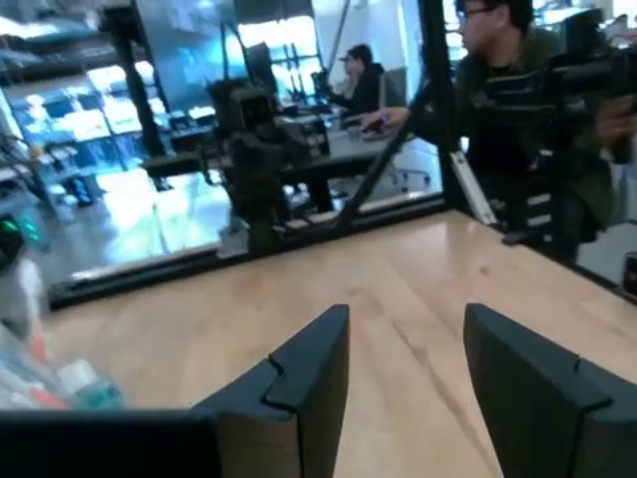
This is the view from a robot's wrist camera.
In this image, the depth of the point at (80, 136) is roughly 461.3 cm.
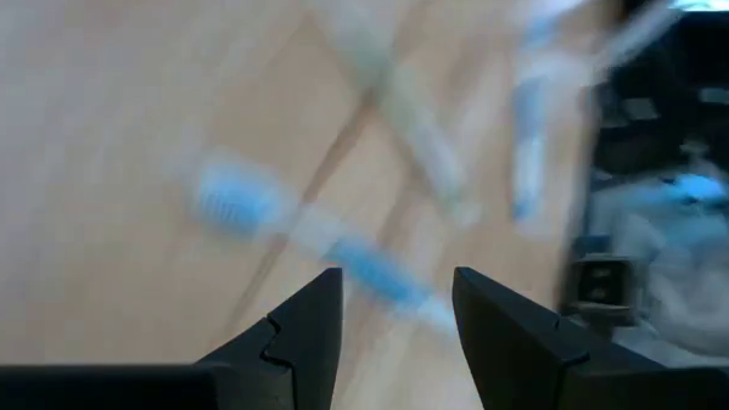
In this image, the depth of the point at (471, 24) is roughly 31.3 cm.
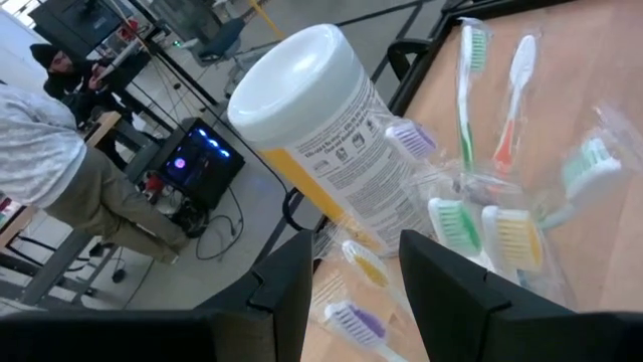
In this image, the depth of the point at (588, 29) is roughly 37.0 cm.
